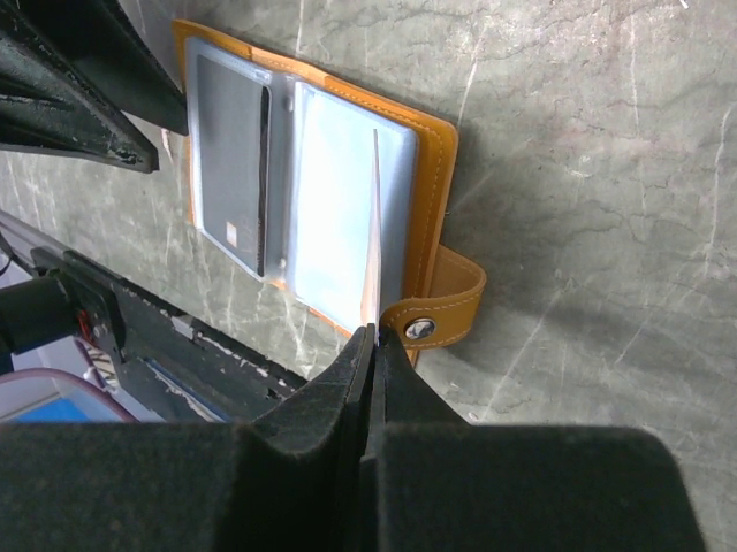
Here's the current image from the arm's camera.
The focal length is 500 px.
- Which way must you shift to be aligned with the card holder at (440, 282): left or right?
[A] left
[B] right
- B
